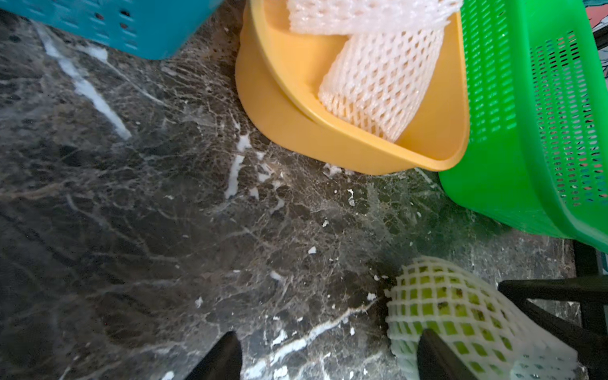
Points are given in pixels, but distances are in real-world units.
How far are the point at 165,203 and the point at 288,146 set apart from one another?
73 mm

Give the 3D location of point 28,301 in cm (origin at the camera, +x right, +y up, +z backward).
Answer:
(-10.6, -4.1, -11.3)

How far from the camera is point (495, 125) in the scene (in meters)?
0.200

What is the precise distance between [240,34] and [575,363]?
260 millimetres

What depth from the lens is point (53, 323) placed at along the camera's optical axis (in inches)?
4.54

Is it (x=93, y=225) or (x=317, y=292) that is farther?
(x=317, y=292)

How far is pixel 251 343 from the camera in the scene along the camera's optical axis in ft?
0.489

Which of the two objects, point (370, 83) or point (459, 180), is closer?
point (370, 83)

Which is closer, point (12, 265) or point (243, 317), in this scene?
point (12, 265)

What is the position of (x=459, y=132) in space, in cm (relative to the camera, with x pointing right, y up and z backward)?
(10.9, 3.8, -18.0)

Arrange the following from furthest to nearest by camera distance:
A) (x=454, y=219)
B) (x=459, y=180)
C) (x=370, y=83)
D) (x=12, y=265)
(x=454, y=219) > (x=459, y=180) > (x=370, y=83) > (x=12, y=265)

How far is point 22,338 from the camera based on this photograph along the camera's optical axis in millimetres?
111

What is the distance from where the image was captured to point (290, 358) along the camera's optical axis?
0.158 m

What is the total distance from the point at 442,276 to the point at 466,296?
0.061 feet

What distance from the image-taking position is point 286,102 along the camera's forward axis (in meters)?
0.124

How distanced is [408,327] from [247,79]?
0.171m

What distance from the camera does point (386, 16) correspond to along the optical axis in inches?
5.87

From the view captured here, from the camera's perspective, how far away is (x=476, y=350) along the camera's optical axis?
5.52 inches

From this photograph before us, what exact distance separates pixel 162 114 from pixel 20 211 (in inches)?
2.66

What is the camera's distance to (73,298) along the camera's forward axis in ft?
0.392

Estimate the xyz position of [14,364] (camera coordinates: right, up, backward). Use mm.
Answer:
(-106, -60, -109)

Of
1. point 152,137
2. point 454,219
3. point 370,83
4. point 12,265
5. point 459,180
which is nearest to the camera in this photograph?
point 12,265

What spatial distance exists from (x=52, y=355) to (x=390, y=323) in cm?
17.8
